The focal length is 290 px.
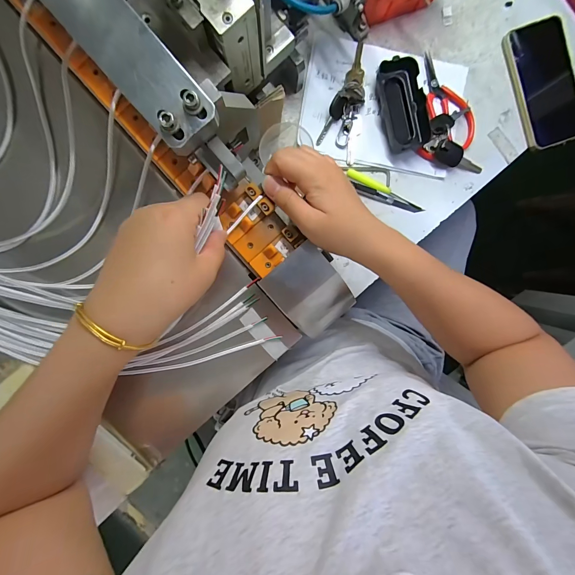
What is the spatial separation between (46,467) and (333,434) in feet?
0.671

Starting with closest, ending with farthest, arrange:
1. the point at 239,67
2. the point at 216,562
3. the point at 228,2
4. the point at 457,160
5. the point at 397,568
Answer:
1. the point at 397,568
2. the point at 216,562
3. the point at 228,2
4. the point at 239,67
5. the point at 457,160

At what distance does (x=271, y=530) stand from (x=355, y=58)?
0.500 meters

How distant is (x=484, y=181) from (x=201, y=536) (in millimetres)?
499

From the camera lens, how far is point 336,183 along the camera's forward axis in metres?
0.246

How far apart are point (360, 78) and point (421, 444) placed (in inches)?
16.55

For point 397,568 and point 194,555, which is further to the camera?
point 194,555

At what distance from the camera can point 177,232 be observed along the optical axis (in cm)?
20.1

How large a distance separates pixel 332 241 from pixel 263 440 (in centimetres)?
16.5

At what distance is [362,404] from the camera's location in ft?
0.722

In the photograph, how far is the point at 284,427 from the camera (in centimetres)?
22.0

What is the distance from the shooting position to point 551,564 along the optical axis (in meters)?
0.126

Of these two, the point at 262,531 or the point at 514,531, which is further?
the point at 262,531

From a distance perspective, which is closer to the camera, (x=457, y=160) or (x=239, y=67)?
(x=239, y=67)

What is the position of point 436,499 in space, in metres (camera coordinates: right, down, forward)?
(0.080, 0.114, 0.158)

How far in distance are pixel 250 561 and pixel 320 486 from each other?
52mm

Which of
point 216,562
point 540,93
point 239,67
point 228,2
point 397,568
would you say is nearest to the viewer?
point 397,568

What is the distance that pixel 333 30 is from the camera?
386mm

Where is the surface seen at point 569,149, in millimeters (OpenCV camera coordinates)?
(963, -470, 997)

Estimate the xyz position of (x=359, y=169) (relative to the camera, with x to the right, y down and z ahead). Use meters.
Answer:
(0.099, -0.161, 0.401)

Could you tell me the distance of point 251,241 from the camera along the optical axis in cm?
27.7

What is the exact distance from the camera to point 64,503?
22.3 centimetres

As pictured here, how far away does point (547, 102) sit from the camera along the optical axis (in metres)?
0.447
